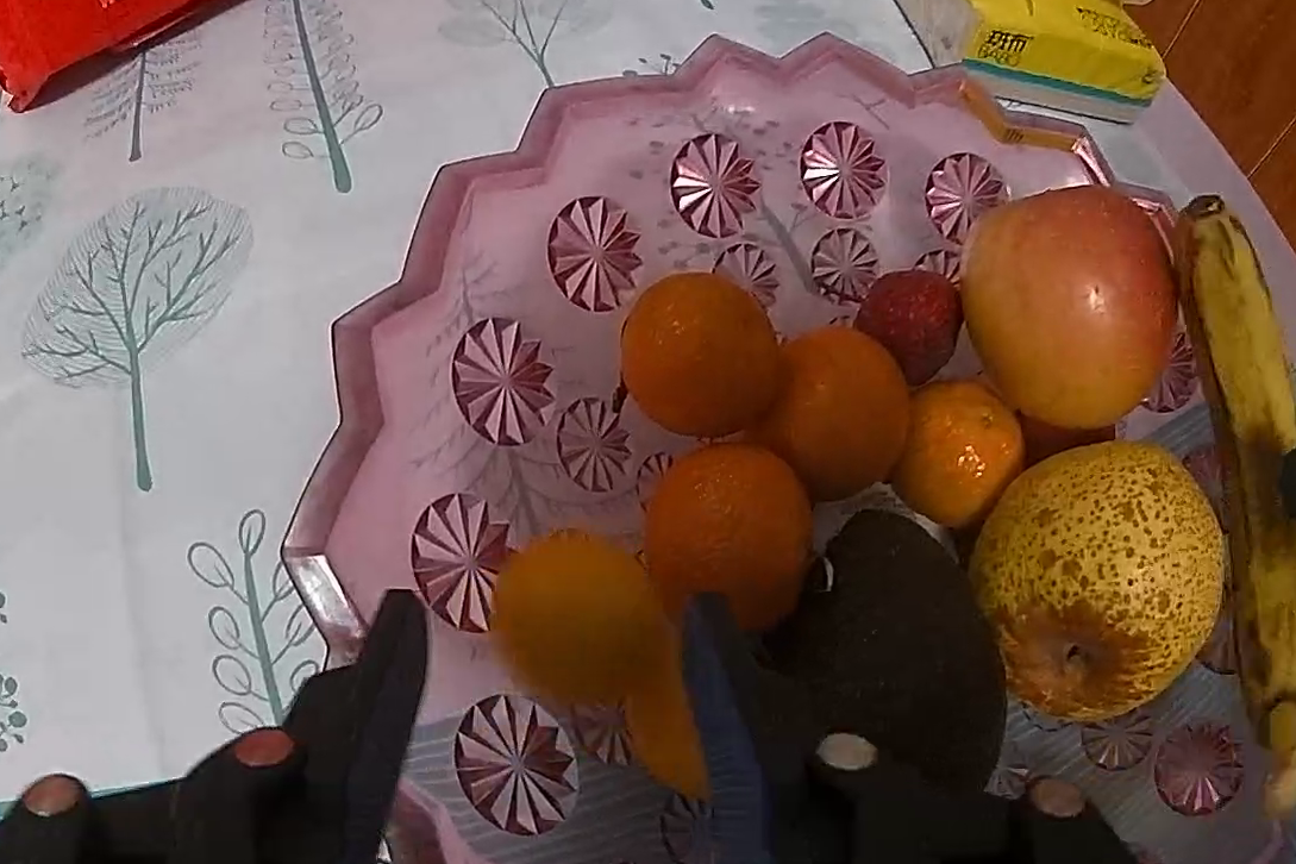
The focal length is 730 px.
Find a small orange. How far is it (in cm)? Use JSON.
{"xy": [697, 337], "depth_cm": 16.2}
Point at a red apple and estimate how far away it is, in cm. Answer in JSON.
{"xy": [1068, 288], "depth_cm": 13.9}
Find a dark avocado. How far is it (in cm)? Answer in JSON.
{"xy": [895, 653], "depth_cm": 13.3}
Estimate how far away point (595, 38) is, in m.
0.286
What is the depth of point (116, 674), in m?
0.178
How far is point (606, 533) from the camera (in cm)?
17.7
